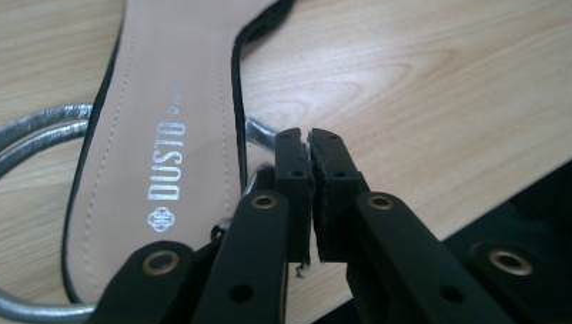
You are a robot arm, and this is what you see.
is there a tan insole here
Yes
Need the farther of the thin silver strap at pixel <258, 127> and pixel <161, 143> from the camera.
thin silver strap at pixel <258, 127>
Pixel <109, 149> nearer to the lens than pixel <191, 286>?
No
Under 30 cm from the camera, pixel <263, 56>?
Yes
